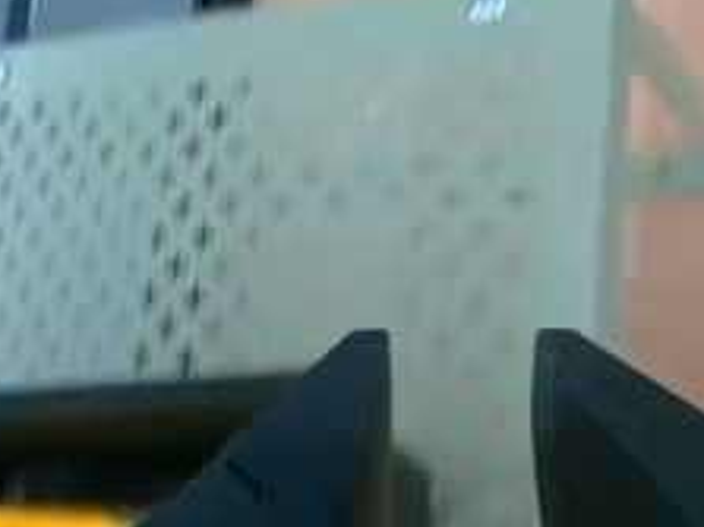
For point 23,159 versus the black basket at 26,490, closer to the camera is the black basket at 26,490.
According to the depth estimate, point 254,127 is 26 cm from the camera.
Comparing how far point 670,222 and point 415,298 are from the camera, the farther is point 670,222.
